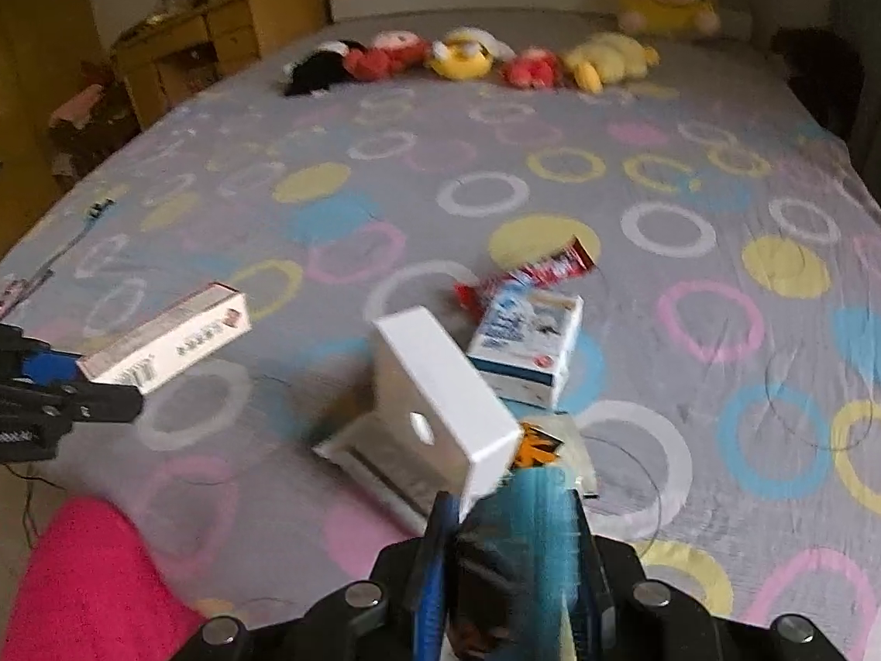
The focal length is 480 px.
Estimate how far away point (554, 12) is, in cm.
138.6
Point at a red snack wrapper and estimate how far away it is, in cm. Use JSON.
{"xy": [571, 261], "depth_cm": 39.6}
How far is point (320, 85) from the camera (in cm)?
89.7
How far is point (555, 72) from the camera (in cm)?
80.6
